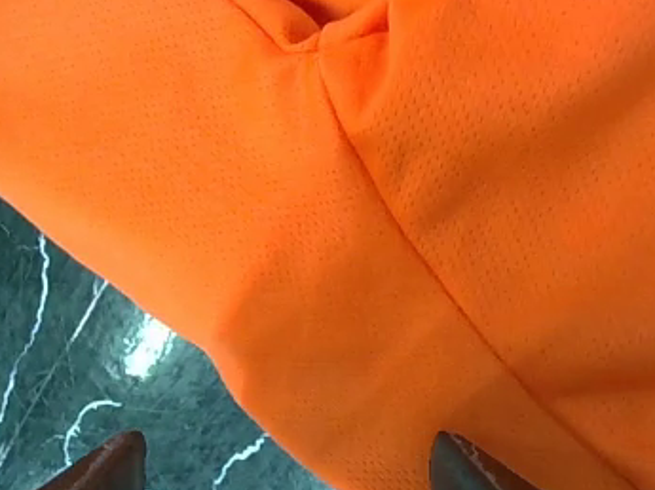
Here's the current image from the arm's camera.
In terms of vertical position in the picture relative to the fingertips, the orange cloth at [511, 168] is further up.
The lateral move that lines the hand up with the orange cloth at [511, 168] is 4.1 centimetres right.
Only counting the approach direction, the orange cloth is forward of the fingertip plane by 3.1 centimetres.
